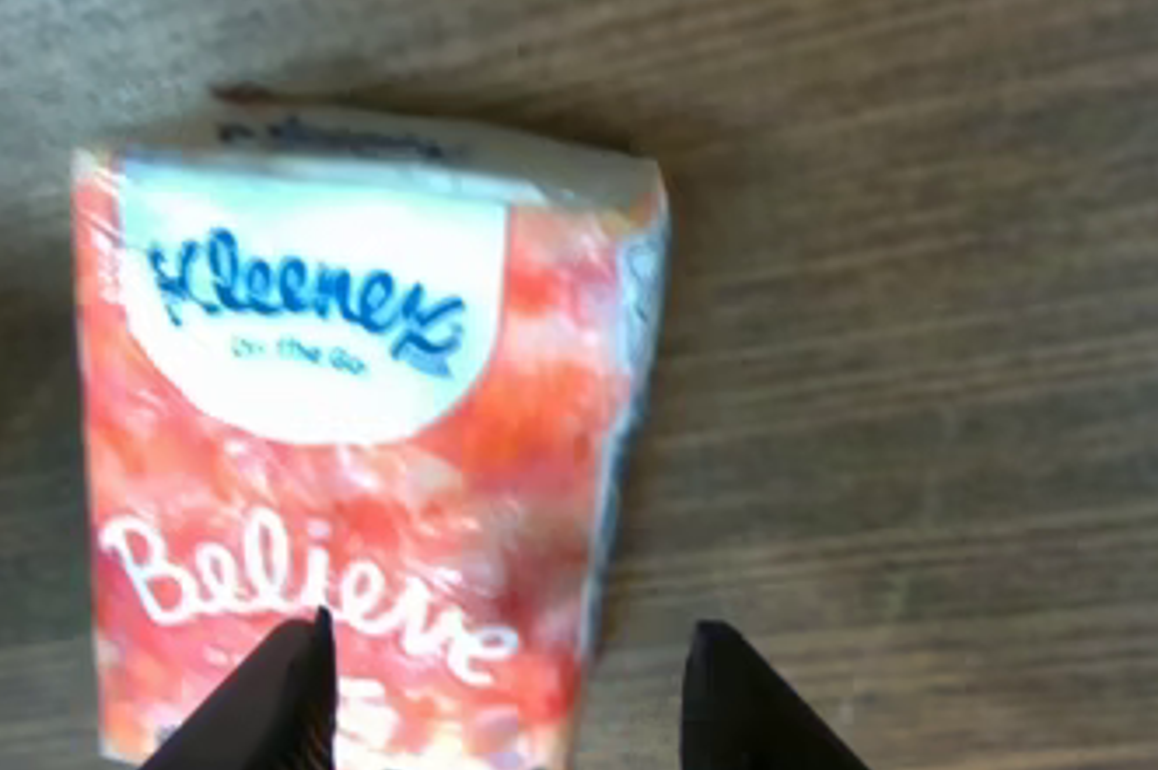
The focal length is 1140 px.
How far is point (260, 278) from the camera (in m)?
0.10
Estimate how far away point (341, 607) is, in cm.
11.4
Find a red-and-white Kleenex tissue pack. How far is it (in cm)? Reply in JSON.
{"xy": [372, 281], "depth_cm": 10.3}
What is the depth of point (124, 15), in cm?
12.7
